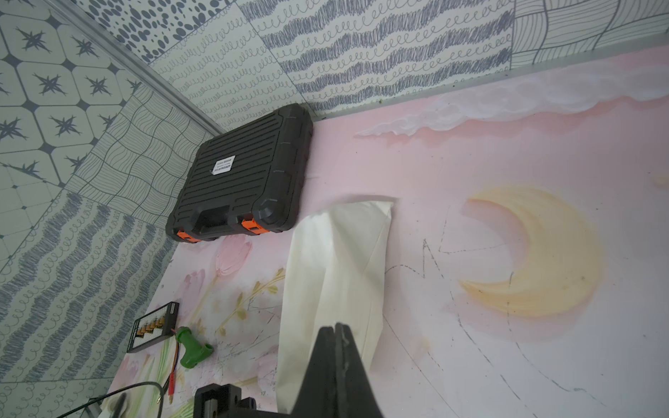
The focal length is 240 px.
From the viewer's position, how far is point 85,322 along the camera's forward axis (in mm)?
563

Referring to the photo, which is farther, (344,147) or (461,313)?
(344,147)

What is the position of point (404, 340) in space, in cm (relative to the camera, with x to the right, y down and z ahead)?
(8.9, 15.5, 30.8)

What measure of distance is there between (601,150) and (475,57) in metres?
0.227

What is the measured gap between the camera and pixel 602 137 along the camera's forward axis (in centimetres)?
29.4

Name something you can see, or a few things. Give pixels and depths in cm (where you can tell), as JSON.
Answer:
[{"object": "bag", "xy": [337, 261]}, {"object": "black ribbed case", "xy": [245, 179], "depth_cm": 50.1}, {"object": "small black board", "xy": [152, 328], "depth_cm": 54.7}]

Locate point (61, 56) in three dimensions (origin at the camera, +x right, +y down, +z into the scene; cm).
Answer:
(-61.3, -31.8, 52.0)

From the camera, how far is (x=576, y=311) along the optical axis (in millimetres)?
245

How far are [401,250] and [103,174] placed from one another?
0.721 m

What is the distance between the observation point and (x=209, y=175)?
0.587 m

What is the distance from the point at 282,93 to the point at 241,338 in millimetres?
516

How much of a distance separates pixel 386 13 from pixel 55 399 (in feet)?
3.240

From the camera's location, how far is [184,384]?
455 mm

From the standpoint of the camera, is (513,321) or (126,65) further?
(126,65)

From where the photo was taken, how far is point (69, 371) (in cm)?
54.4

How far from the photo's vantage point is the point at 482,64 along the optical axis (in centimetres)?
41.4

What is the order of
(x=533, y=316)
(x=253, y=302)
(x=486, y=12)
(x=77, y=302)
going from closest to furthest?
(x=533, y=316) < (x=486, y=12) < (x=253, y=302) < (x=77, y=302)

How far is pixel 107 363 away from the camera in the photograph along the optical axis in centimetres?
60.0
